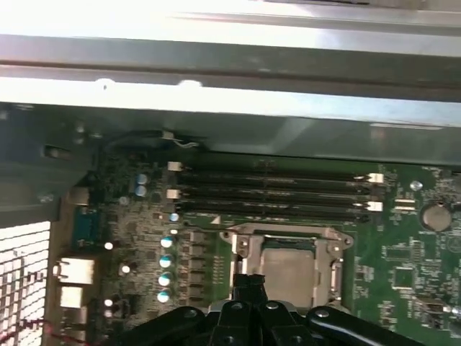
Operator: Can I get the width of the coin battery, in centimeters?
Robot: 2.3 cm
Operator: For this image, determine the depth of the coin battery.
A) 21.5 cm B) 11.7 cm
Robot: A
